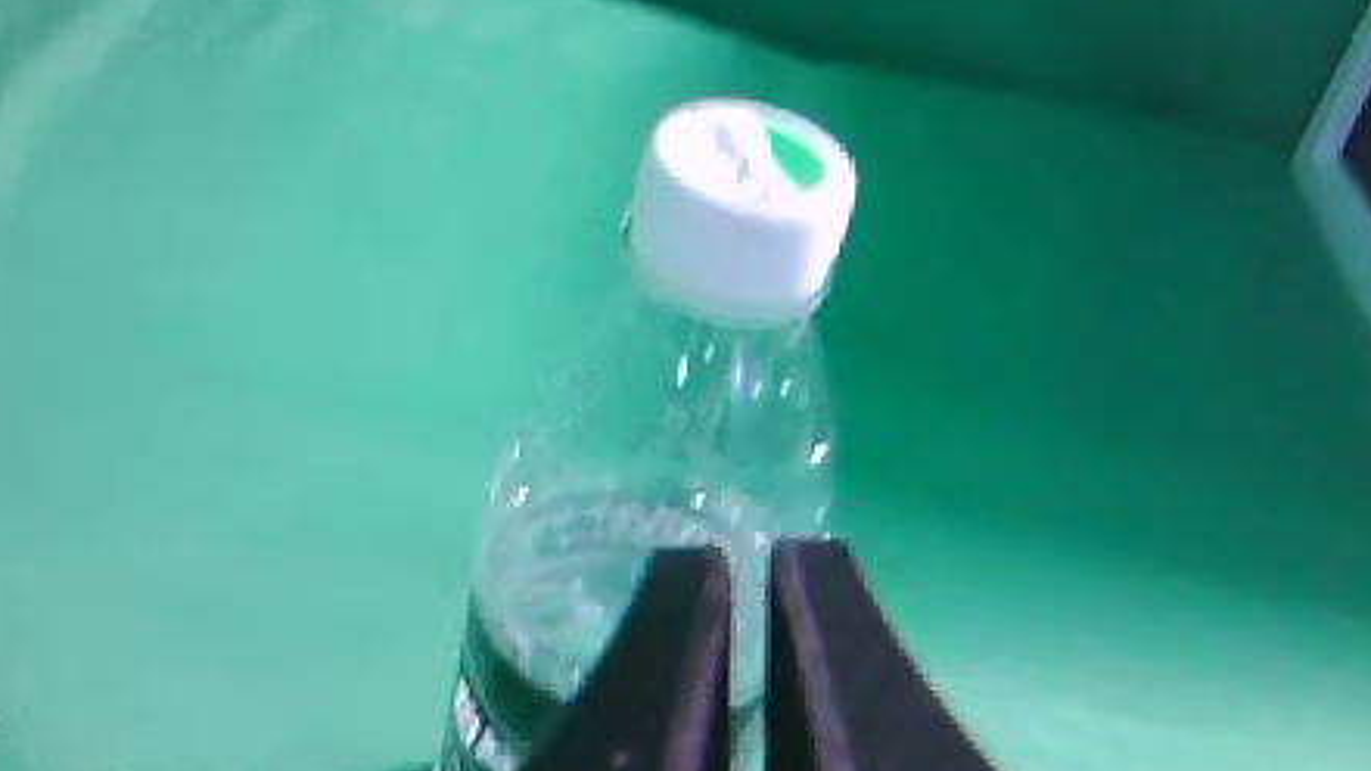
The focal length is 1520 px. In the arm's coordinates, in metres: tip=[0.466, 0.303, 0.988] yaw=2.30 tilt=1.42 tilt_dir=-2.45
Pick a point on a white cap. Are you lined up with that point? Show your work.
White cap: pixel (744, 209)
Where the gripper would land if it went straight down: below the image
Gap right in the image: about 0.003 m
Gap up in the image: about 0.104 m
Image right, in the arm's axes = (cos(yaw), sin(yaw)) = (cos(2.30), sin(2.30)) = (-0.666, 0.746)
Image up, in the arm's axes = (-sin(yaw), cos(yaw)) = (-0.746, -0.666)
Move = gap right * image right + gap up * image up = 0.003 * (-0.666, 0.746) + 0.104 * (-0.746, -0.666) = (-0.080, -0.067) m
Goal = tip + move = (0.466, 0.303) + (-0.080, -0.067) = (0.386, 0.236) m
Length of the move = sqrt((-0.080)^2 + (-0.067)^2) = 0.104 m
Lined up (within 0.02 m)? 0.104 >= 0.02, so no
